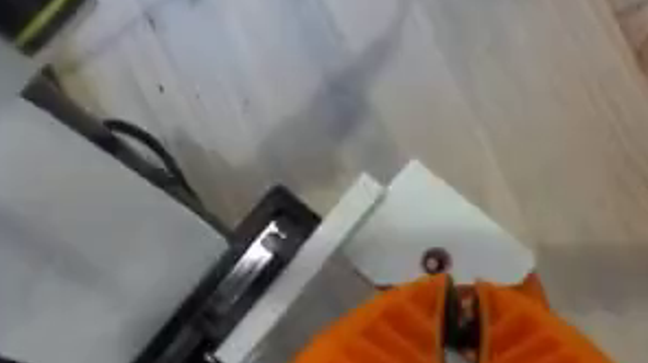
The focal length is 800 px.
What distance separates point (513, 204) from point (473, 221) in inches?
7.11

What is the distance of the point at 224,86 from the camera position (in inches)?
17.72

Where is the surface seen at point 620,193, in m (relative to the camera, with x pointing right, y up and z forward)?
(0.157, -0.006, 0.409)

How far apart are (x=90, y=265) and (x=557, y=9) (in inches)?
11.71

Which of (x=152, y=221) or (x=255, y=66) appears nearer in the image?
(x=152, y=221)

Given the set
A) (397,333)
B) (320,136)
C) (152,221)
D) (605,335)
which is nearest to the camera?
(397,333)

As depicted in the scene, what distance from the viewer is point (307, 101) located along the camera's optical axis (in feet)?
1.45

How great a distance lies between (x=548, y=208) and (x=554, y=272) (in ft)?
0.11

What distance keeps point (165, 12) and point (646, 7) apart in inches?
10.18

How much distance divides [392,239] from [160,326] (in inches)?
2.90

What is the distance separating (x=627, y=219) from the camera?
0.41 meters

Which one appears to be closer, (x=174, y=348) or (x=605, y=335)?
(x=174, y=348)

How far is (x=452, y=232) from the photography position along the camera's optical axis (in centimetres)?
24.5

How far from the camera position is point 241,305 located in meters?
0.24

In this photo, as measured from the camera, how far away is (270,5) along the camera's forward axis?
17.74 inches

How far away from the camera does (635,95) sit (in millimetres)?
412

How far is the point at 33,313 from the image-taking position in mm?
216

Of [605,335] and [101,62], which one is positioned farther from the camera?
[101,62]

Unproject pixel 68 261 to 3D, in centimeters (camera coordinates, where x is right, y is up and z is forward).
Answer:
(-6.5, -2.1, 21.6)

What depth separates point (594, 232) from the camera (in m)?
0.41

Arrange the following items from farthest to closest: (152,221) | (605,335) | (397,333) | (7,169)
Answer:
(605,335)
(152,221)
(7,169)
(397,333)

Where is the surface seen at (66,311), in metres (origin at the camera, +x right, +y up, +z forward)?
(-0.067, -0.035, 0.221)

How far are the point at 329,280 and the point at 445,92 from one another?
210mm
